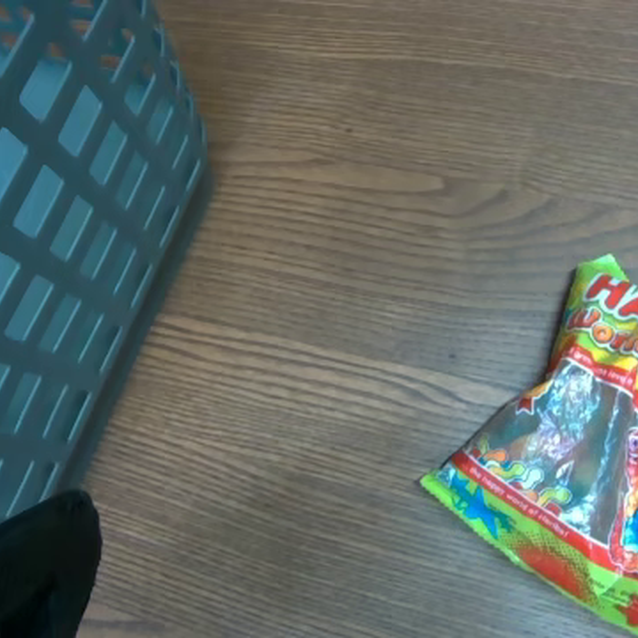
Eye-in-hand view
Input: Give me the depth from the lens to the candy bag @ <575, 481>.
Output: 26.5 cm
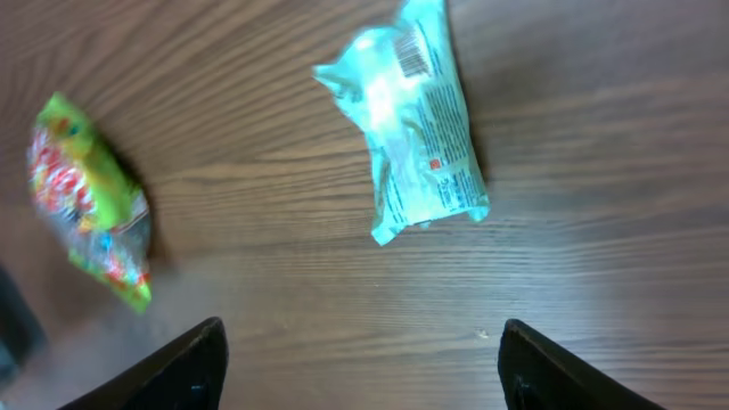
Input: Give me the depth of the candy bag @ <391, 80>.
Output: 19.3 cm
